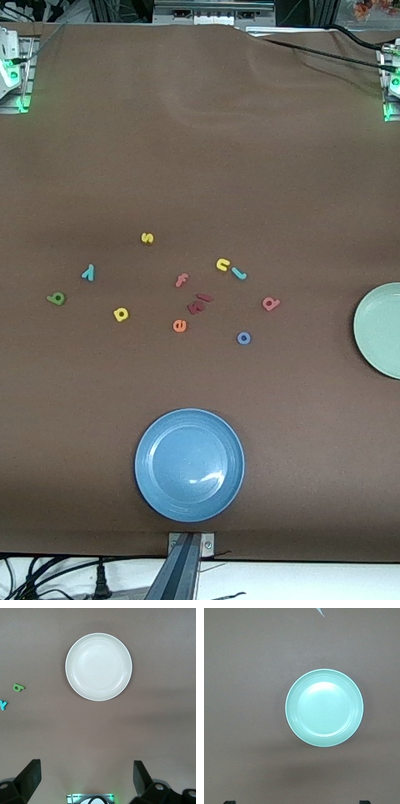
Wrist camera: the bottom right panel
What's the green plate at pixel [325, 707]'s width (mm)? Looks like 198 millimeters.
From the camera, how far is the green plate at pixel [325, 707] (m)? Depth: 0.544 meters.
